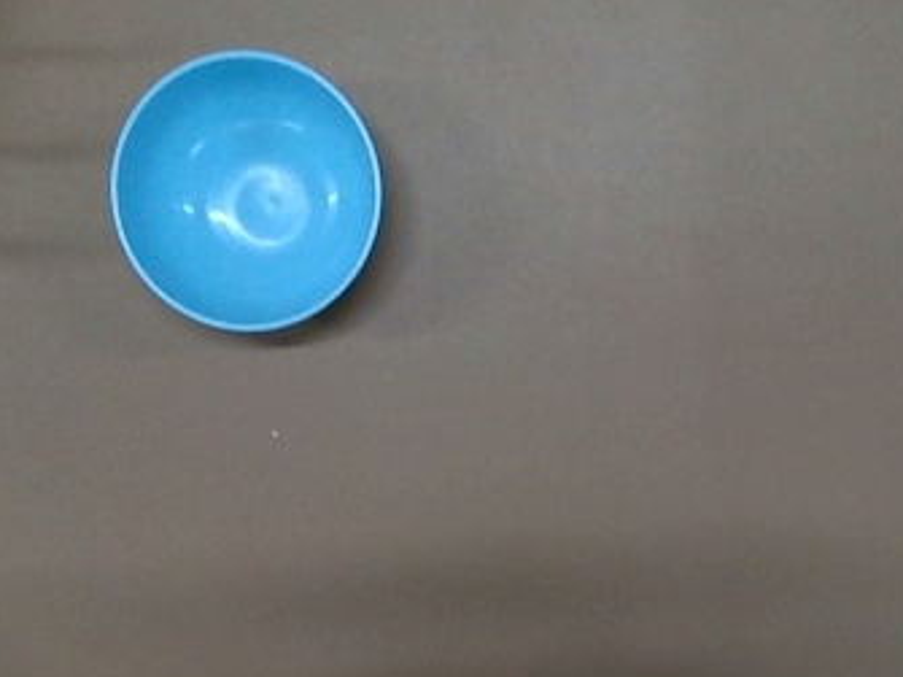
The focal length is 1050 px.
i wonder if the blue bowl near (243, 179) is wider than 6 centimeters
yes
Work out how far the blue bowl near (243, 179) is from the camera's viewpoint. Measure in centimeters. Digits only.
54.4
